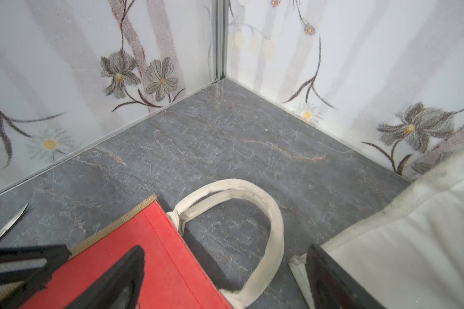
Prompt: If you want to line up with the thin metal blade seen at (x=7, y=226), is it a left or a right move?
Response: Left, no doubt.

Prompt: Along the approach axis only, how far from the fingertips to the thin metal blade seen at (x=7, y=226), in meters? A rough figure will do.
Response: Something like 0.14 meters.

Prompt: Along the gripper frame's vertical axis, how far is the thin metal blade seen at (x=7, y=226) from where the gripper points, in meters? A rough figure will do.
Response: It's 0.13 meters down in the gripper's frame.

